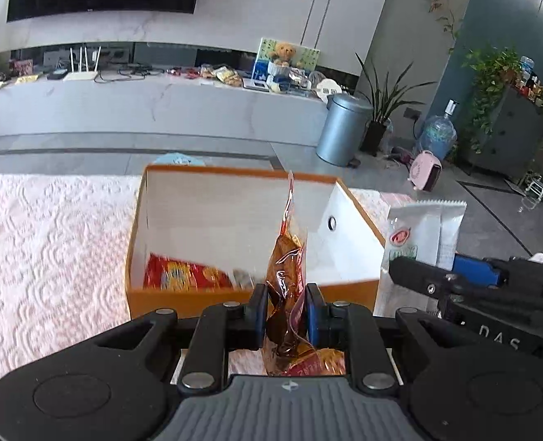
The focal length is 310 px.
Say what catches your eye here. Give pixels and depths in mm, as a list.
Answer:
- brown-red packet [285,264]: 139 mm
- orange box [173,297]: 247 mm

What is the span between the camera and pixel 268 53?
5.536ft

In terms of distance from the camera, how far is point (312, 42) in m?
1.726

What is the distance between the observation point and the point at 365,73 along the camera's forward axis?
1.908m

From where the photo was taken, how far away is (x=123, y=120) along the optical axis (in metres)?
1.508

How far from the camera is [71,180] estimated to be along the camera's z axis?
19.76 inches

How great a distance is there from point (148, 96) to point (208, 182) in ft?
4.405

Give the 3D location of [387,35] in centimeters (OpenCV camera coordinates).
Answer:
(79.7, -131.0, 177.3)

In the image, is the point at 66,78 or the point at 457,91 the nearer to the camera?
the point at 66,78

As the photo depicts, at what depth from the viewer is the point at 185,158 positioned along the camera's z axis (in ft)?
3.839

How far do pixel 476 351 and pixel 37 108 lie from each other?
195.8 centimetres

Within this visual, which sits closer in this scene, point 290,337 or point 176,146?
point 290,337

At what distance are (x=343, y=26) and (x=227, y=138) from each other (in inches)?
41.89

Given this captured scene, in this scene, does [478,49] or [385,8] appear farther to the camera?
[478,49]

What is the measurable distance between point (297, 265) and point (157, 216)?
1.164 ft

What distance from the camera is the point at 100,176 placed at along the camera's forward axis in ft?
1.746

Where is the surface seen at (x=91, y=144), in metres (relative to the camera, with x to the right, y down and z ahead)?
(-0.962, -0.397, 1.398)

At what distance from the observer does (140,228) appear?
0.346 metres
